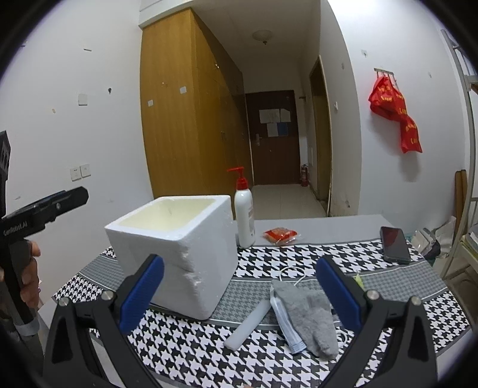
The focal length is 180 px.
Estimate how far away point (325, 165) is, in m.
2.555
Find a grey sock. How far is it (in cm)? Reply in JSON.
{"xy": [311, 313], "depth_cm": 21.5}
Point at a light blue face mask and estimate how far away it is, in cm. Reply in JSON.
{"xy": [284, 322], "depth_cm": 20.5}
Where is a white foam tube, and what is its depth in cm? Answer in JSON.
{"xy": [249, 325], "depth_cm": 23.1}
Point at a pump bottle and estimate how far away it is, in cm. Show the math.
Location: (244, 215)
Edges: (238, 166), (249, 247)
Size in pixels = √((249 − 238)² + (247 − 166)²) = 82 px
Real size ≈ 20.1 cm
Depth = focal length × real size ÷ size in pixels = 180 × 20.1 ÷ 82 = 44.1 cm
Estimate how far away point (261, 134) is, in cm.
367.9
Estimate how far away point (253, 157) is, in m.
3.880
